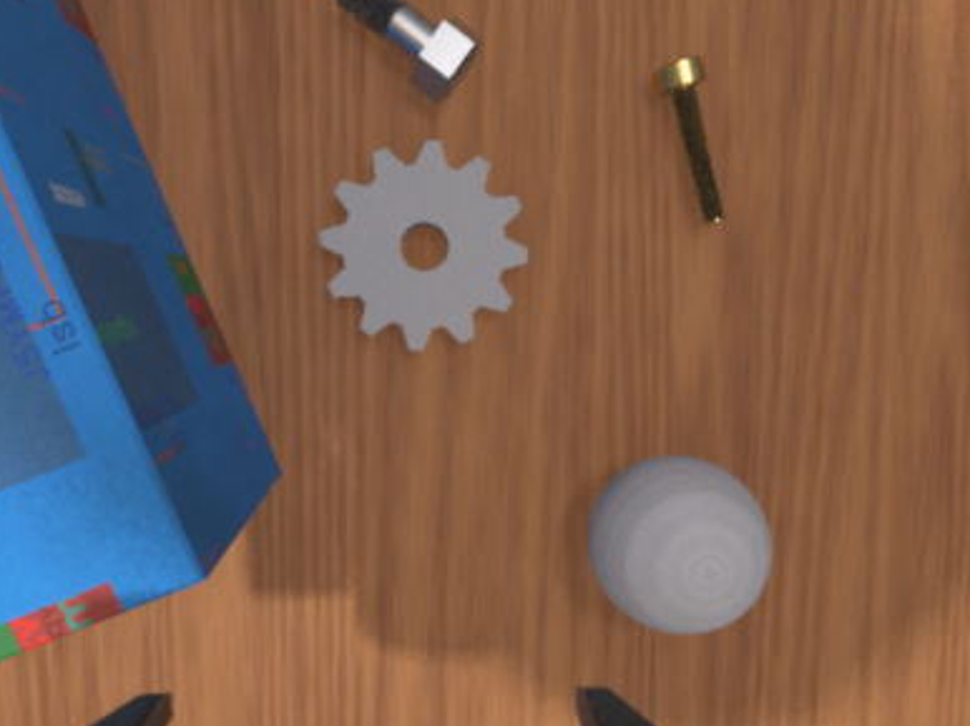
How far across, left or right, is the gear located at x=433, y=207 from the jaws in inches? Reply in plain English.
About 0.4 inches right, I think.

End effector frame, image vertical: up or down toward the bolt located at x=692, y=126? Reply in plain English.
Go up to aim at the bolt located at x=692, y=126.

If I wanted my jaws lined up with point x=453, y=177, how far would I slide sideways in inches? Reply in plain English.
About 0.6 inches right, I think.

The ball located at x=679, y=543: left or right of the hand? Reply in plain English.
right

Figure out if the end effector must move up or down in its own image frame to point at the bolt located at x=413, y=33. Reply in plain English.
Shift up.

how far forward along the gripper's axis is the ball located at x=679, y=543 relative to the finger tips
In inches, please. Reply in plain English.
About 1.6 inches, forward only.

